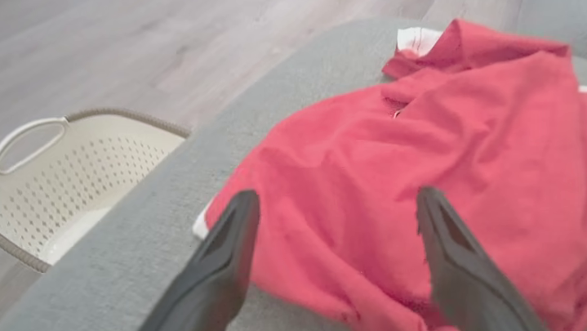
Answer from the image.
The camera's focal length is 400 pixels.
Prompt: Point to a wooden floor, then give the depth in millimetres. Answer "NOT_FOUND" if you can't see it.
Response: (57, 17), 1180 mm

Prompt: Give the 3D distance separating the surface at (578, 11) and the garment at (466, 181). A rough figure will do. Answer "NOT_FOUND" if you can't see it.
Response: 490 mm

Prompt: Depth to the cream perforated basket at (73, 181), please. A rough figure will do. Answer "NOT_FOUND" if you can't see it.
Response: 643 mm

